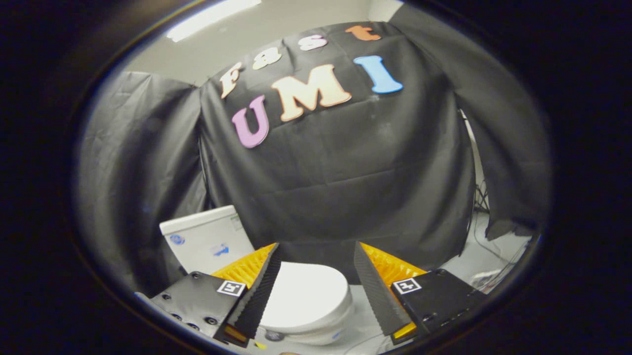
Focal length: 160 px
nearer to lens (the surface at [366, 92] / the white toilet tank) - The white toilet tank.
